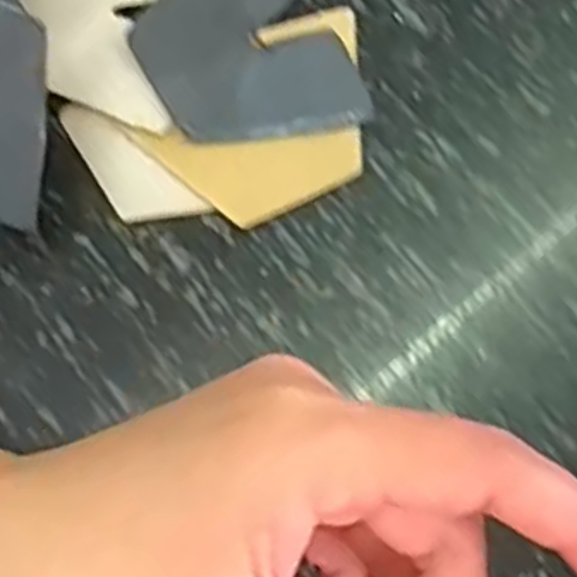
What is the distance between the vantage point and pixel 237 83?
0.306 meters

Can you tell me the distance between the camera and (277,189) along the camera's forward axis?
0.972 feet

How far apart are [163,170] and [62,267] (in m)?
0.042

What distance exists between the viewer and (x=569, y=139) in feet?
0.997

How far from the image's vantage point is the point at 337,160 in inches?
11.81

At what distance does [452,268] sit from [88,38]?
134 mm

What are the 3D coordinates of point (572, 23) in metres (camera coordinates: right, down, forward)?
(0.094, -0.088, 0.315)

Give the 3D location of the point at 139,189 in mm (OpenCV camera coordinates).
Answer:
(-45, -30, 298)

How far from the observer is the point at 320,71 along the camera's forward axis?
1.017ft

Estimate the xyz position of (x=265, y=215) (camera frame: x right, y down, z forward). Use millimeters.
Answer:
(-7, -22, 295)

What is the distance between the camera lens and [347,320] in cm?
28.8

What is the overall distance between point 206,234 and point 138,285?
0.083 ft

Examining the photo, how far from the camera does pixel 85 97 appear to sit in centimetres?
30.2

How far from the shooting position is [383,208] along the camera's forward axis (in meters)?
0.298

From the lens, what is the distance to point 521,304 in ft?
0.944

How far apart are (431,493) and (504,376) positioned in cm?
10.1

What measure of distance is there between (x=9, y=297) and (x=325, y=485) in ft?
0.467
